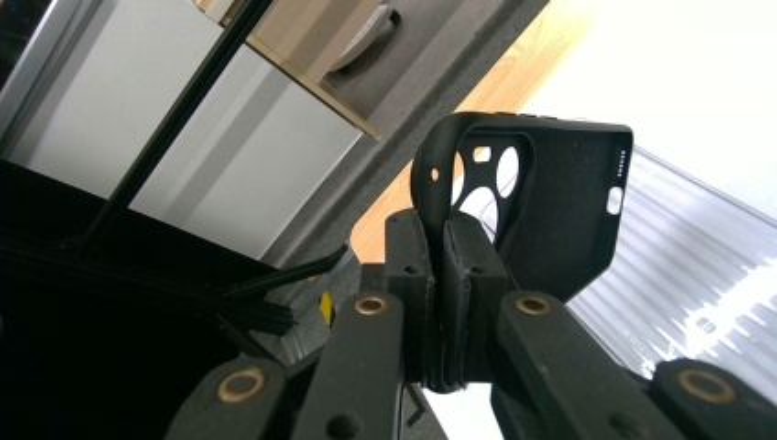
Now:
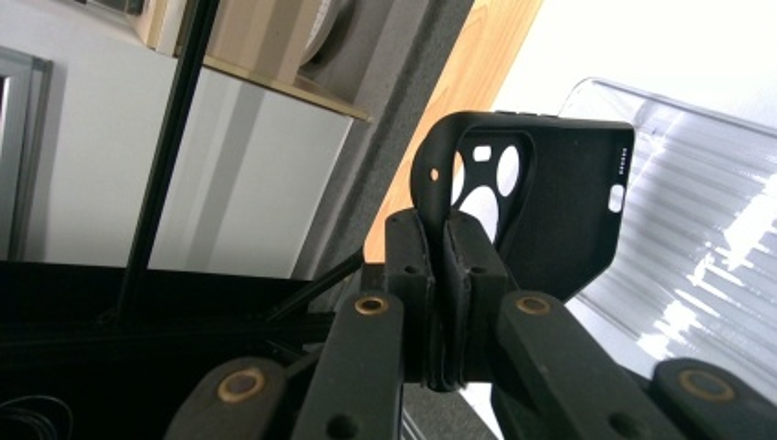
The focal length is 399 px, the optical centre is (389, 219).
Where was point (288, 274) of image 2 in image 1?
[258, 257]
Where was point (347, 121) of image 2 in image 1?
[356, 133]
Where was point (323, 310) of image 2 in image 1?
[279, 303]
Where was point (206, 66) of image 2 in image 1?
[246, 42]
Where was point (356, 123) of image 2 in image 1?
[364, 138]
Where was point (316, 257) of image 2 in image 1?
[288, 251]
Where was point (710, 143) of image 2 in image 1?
[654, 198]
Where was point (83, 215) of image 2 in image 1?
[80, 140]
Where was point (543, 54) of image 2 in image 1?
[549, 104]
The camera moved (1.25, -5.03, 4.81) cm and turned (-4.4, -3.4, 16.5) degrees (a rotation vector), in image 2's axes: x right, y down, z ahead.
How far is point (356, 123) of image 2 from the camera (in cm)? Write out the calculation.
In image 1: (364, 138)
Lens distortion: small
Corrected for the turn = (364, 138) rotated by (4.4, 3.4, -16.5) degrees = (360, 114)
Shift in y = 114 − 123 = -9 px, too small to triangulate
Depth ≈ 145.0 cm
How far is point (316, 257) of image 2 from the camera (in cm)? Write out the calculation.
In image 1: (288, 251)
Lens distortion: small
Corrected for the turn = (288, 251) rotated by (4.4, 3.4, -16.5) degrees = (322, 244)
Shift in y = 244 − 257 = -13 px
Pixels from centre = 244 − 219 = 25 px
Depth = (focal length × move down − pixels from centre × move ahead) ÷ shift = (399 × (-5.03) − 25 × 4.81) ÷ (-13) = (-2006.97 − 120.25) ÷ (-13) = -2127.22 ÷ (-13) = 163.6 cm
